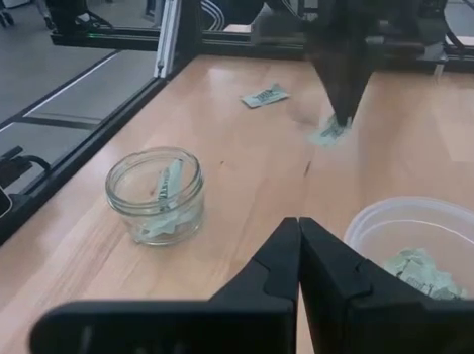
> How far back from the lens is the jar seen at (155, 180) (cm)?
27.2 centimeters
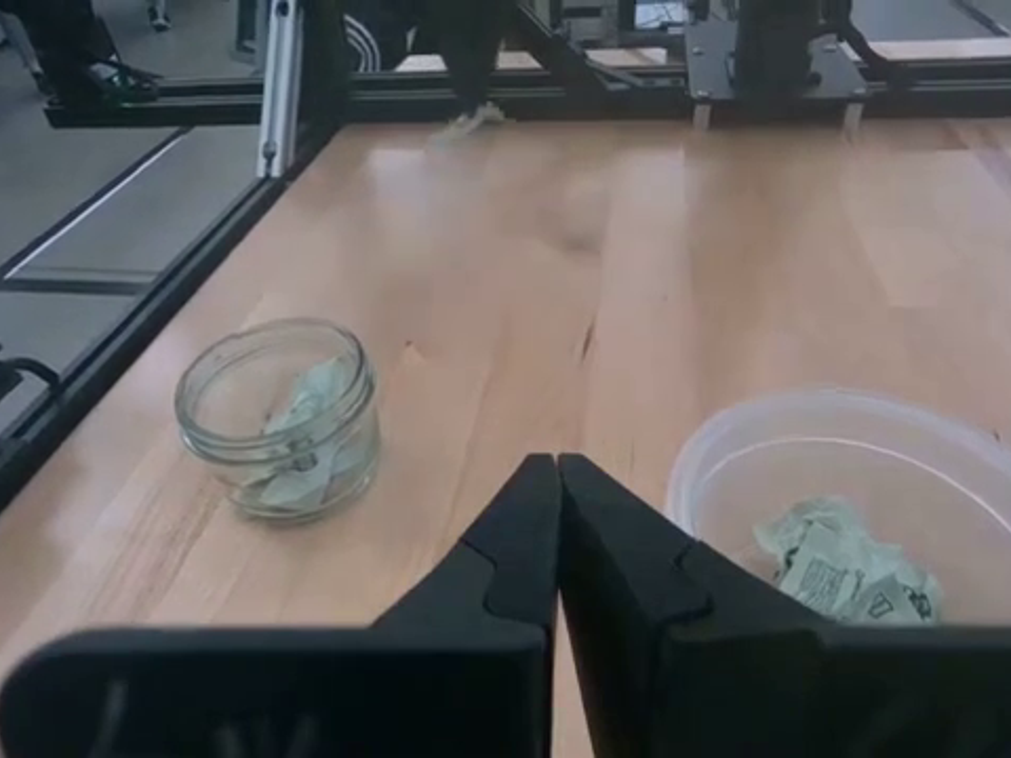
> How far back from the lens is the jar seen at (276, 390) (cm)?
27.1 centimeters
